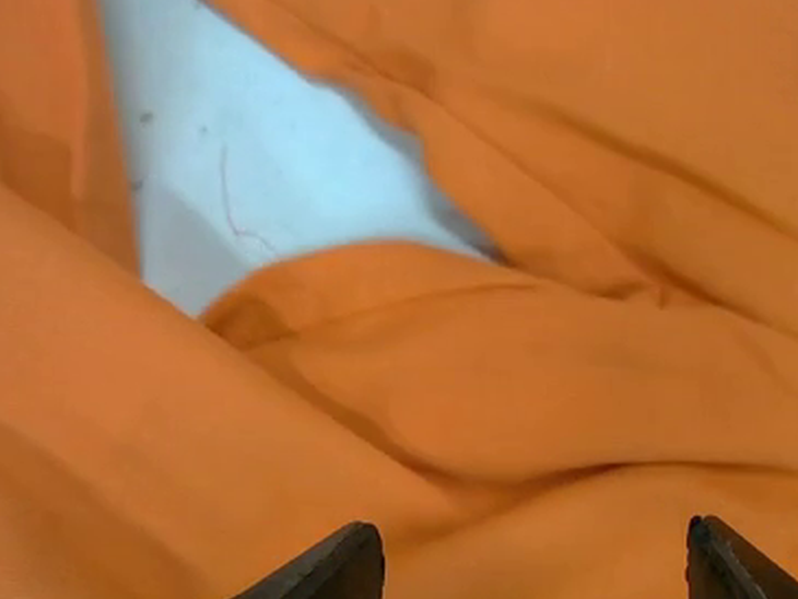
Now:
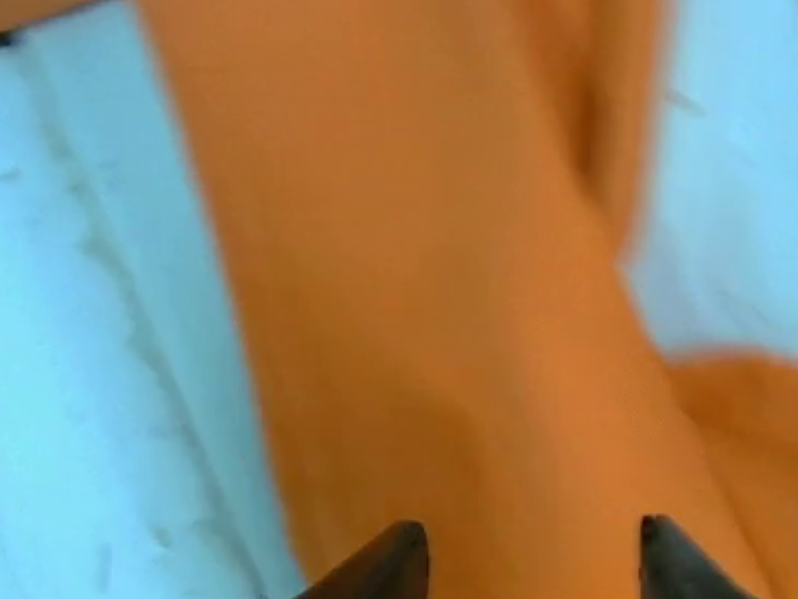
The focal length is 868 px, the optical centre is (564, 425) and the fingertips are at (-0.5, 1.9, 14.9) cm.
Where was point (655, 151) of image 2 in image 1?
[135, 168]
